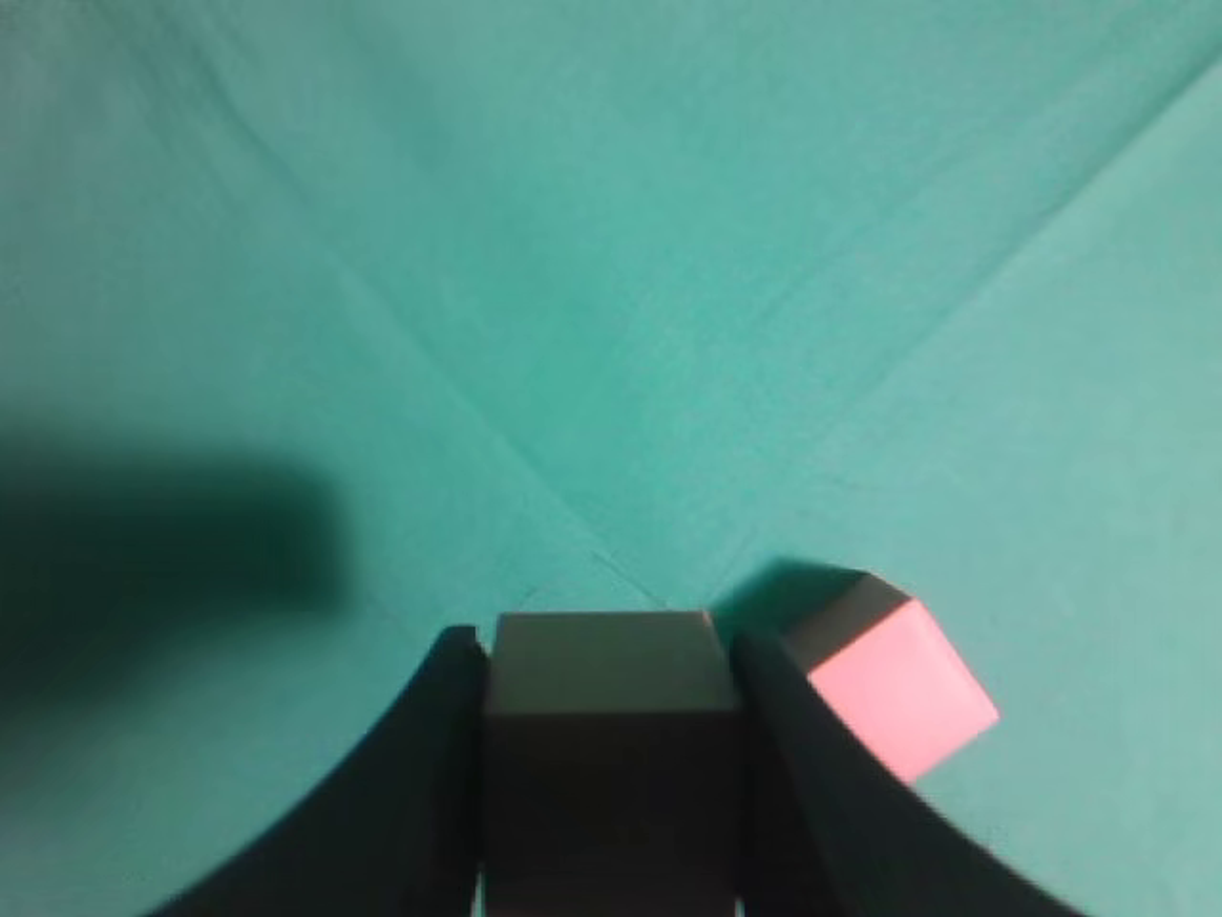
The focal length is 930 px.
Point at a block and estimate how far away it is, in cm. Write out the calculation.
Position in the image: (613, 721)
Endpoints: (484, 764), (741, 764)
Apparent size = 741 - 484 = 257 px
Actual size ≈ 2.8 cm
Distance = focal length × actual size / apparent size = 930 × 2.8 / 257 = 10.1 cm
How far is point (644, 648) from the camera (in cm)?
11.3
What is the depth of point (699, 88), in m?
0.22
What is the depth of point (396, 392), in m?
0.22
